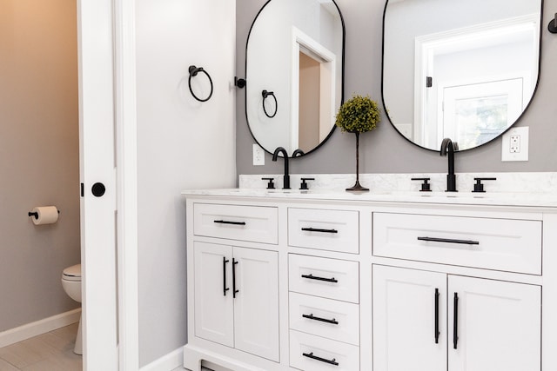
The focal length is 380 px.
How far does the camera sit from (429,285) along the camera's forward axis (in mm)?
1264

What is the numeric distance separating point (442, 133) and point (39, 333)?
2.57 m

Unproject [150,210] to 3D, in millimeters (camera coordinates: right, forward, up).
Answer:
(-607, 1789, -119)

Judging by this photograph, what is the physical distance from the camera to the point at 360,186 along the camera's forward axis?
1836 millimetres

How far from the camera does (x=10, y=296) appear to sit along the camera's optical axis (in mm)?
2219

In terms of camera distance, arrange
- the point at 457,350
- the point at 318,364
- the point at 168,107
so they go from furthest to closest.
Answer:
the point at 168,107, the point at 318,364, the point at 457,350

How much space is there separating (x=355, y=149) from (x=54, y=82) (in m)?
1.97

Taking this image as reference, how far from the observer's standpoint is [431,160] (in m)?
1.70

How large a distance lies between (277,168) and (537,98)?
124cm

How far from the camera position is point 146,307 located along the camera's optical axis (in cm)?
177

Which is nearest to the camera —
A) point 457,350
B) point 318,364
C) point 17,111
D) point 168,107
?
point 457,350

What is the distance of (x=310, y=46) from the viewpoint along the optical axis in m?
2.02

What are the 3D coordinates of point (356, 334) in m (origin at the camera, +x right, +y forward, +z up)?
(0.29, 1.40, -0.55)

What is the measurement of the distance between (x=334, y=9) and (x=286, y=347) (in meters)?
1.64

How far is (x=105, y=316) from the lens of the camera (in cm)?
164

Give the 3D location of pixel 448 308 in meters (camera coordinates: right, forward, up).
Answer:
(0.55, 1.23, -0.40)

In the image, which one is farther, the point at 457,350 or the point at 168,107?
the point at 168,107

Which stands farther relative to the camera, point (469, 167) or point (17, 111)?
point (17, 111)

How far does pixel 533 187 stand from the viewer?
4.90 ft

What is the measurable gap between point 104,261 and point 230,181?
0.85 m

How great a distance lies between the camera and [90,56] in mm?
1560

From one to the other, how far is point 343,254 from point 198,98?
1.15 m
